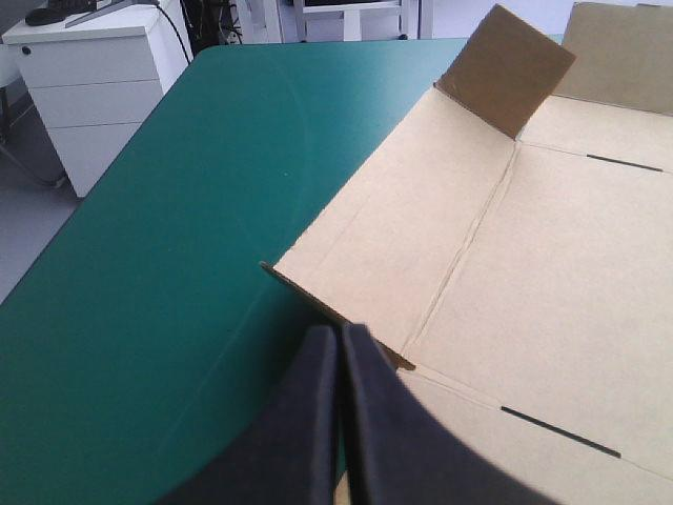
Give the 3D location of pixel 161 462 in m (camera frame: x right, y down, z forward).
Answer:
(-0.091, 0.127, 0.282)

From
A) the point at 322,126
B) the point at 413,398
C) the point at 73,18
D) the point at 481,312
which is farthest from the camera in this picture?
the point at 73,18

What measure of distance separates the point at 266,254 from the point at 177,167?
16.4 centimetres

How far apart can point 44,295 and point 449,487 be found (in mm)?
395

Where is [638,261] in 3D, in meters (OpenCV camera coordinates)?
(0.216, 0.025, 0.370)

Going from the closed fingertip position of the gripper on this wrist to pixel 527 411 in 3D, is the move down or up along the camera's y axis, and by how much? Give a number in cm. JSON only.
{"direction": "down", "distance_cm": 7.0}

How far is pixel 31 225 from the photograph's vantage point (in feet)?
6.08

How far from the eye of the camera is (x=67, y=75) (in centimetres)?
159.6

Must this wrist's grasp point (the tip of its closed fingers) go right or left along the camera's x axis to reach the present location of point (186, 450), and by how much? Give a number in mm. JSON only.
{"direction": "left", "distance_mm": 81}

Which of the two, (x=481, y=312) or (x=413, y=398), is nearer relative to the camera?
(x=413, y=398)

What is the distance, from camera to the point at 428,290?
33.8 centimetres

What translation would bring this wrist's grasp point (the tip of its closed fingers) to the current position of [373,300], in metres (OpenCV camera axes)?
(0.023, 0.013, 0.190)

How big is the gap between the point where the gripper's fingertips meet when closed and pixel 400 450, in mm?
51

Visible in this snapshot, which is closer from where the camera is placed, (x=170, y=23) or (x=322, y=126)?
(x=322, y=126)

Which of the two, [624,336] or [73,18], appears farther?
[73,18]

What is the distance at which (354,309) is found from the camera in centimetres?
30.2

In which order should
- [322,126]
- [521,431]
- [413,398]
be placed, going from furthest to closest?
[322,126], [521,431], [413,398]

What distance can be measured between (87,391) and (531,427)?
10.14 inches

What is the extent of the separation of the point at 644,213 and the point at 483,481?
0.42 metres

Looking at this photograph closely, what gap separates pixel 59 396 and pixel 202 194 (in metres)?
0.21

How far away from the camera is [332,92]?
611 mm

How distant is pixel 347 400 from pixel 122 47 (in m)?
1.67

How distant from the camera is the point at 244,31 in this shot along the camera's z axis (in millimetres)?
2333

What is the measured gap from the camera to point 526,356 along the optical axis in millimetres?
315

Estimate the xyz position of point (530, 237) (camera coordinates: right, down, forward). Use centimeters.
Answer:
(15.1, 0.8, 39.6)

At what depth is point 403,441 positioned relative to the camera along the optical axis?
7.2cm

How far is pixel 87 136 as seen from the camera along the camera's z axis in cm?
173.8
